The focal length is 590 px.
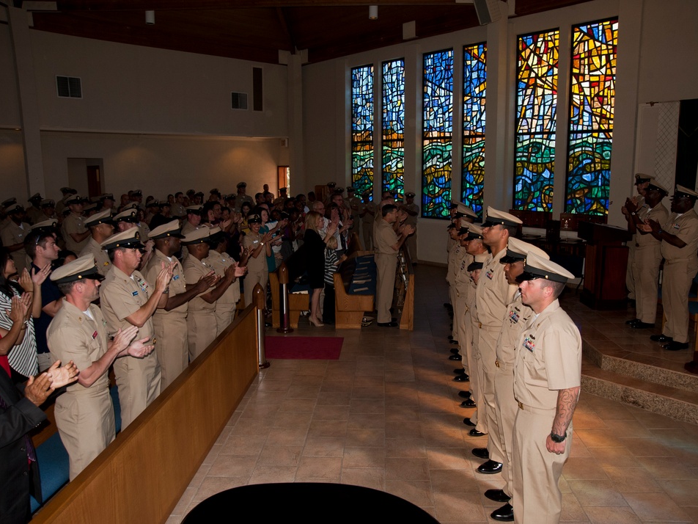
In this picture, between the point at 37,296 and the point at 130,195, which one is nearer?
the point at 37,296

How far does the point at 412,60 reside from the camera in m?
13.6

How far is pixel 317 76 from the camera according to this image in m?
16.3

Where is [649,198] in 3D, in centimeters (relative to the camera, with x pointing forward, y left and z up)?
(686, -350, 74)

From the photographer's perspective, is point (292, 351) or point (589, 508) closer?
point (589, 508)

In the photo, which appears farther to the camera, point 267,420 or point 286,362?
point 286,362

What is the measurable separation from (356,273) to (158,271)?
420cm

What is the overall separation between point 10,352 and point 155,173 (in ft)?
39.7

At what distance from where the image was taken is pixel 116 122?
13.8m

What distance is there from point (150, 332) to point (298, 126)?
43.3 feet

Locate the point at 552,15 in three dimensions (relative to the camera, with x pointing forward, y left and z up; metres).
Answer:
(10.83, -3.74, 4.52)

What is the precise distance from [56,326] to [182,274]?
1.83 meters

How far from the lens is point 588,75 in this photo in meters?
10.6

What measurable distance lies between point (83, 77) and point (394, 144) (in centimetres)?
733

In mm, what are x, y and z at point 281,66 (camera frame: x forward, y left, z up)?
(16654, 1898, 5526)

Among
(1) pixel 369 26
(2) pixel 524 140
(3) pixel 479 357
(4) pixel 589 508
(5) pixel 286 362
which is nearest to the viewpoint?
(4) pixel 589 508

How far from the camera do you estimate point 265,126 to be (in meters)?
16.5

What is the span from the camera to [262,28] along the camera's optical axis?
1561cm

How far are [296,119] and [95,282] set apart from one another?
544 inches

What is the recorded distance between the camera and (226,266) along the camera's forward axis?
617 cm

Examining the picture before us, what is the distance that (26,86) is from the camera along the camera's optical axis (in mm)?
12335

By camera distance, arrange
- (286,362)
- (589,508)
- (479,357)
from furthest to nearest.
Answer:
(286,362) → (479,357) → (589,508)

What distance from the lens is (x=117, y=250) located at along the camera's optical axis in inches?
167
